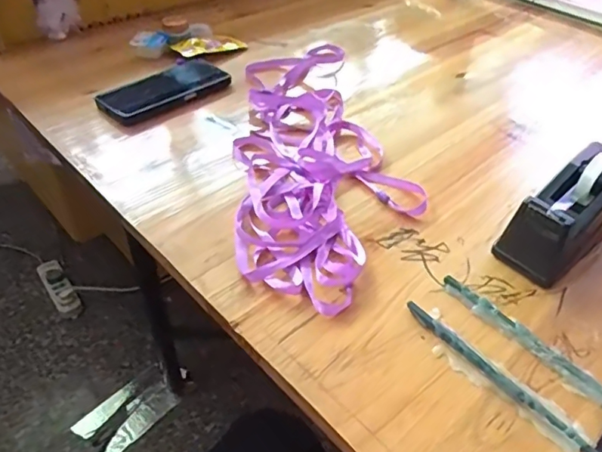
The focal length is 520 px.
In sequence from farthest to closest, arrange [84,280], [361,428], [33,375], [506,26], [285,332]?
[84,280], [33,375], [506,26], [285,332], [361,428]

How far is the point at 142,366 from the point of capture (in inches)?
48.62

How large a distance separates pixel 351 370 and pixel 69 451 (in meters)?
0.939

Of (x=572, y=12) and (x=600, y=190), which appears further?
(x=572, y=12)

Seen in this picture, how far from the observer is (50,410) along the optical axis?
1182 mm

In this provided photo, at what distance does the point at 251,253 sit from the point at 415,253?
0.486 ft

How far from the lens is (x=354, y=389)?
1.214 ft

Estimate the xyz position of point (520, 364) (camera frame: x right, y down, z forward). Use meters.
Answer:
(0.166, 0.105, 0.390)

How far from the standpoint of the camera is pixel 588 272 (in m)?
0.465

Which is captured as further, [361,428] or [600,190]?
[600,190]

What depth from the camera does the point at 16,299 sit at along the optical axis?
1.407m

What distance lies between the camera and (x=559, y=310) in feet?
1.419

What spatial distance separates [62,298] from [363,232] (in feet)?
3.721

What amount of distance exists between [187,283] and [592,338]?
333 mm

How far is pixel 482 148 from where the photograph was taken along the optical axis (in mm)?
613

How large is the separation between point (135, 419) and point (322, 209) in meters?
0.856

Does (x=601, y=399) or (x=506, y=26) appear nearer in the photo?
(x=601, y=399)

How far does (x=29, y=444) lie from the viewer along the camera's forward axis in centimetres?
108.5

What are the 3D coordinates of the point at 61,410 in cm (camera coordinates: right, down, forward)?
(-53.1, 40.8, 117.7)

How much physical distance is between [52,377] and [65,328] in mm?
134

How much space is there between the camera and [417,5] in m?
1.034

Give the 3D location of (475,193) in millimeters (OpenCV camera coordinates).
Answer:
(186, -35, 552)

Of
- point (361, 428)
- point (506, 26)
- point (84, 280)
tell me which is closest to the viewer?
point (361, 428)
